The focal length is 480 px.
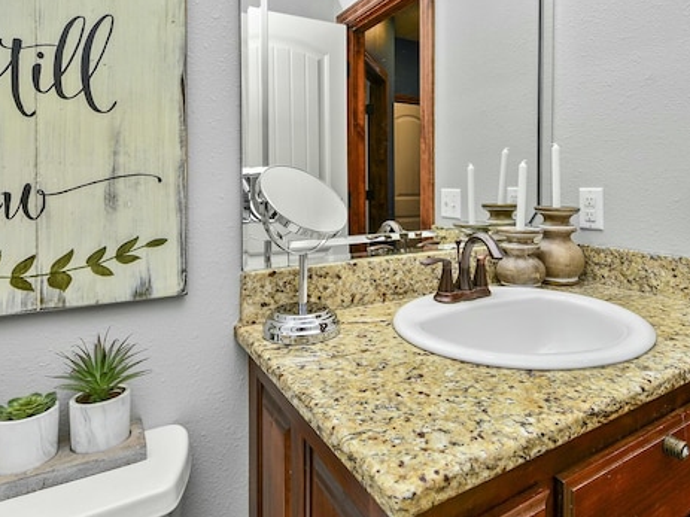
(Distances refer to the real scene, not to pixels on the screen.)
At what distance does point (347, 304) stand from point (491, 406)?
1.60ft

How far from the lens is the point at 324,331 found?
83 centimetres

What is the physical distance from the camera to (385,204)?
115cm

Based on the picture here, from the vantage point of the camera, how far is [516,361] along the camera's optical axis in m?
0.68

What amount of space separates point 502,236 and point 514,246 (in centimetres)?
6

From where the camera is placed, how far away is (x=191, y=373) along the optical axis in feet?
2.96

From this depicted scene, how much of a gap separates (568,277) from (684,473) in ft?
1.90

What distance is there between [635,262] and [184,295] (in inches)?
40.9

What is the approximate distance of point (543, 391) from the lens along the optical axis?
0.60 metres

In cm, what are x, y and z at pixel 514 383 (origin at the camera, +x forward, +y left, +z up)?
(63, -23, -17)

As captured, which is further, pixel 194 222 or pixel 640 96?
pixel 640 96

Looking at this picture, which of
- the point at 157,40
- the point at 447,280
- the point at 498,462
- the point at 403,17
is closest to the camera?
the point at 498,462

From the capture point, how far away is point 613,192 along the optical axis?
1176mm

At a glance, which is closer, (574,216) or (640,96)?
(640,96)

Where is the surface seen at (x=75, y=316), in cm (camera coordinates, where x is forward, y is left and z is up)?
(81, 43, -9)

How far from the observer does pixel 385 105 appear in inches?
46.0

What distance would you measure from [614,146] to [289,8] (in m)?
0.86

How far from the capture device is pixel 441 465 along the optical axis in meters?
0.46

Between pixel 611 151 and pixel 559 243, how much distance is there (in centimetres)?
27

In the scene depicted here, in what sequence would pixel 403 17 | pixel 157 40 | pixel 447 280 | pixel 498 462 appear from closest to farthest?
pixel 498 462 → pixel 157 40 → pixel 447 280 → pixel 403 17

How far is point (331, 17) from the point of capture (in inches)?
40.8

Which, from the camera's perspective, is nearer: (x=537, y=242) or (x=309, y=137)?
(x=309, y=137)

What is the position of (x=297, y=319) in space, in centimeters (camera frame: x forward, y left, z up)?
(82, 8, -10)
